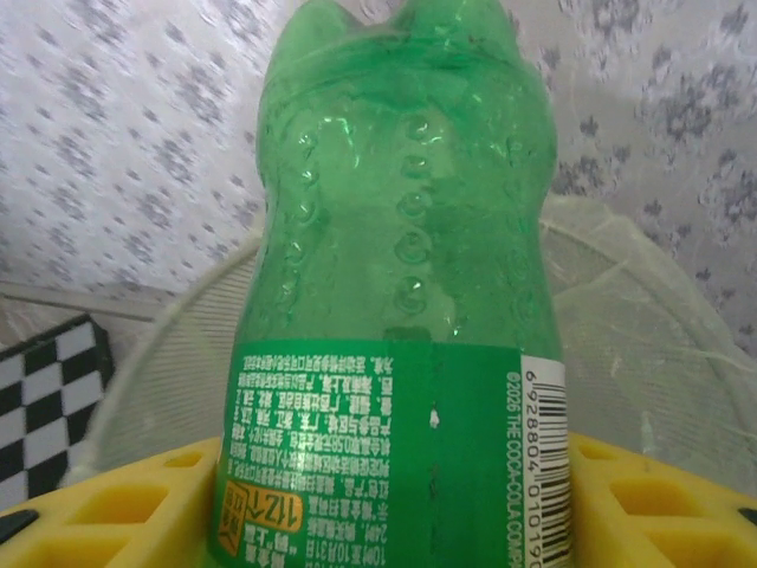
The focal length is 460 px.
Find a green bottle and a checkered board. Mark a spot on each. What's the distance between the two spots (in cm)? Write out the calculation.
Green bottle: at (395, 428), depth ≈ 6.0 cm
Checkered board: at (56, 375), depth ≈ 51.2 cm
Offset in the image plane ≈ 37.4 cm
Depth offset = 51.2 - 6.0 = 45.2 cm
Distance = √(offset in the image plane² + depth offset²) = √(37.4² + 45.2²) = 58.7 cm
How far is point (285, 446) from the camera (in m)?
0.063
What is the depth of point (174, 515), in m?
0.064
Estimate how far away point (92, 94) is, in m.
0.388
